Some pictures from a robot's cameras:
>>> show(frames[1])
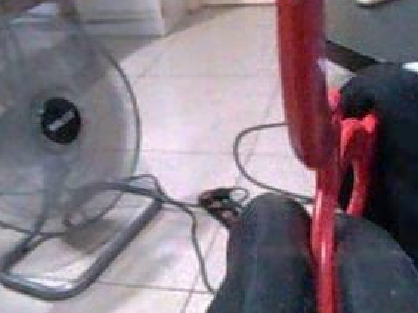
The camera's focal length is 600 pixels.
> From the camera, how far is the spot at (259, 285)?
6.9 centimeters
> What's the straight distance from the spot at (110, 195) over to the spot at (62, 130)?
20.6 centimeters
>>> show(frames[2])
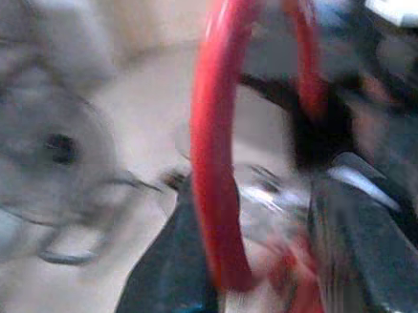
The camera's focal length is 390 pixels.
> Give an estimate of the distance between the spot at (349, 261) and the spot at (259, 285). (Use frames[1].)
1.2 centimeters
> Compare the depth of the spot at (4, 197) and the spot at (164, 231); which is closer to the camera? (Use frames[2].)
the spot at (164, 231)
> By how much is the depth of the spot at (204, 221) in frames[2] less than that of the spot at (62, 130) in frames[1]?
112.4 centimeters
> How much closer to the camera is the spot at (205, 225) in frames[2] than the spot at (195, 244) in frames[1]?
124.1 centimeters
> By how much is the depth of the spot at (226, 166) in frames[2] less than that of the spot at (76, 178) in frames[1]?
120.7 centimeters
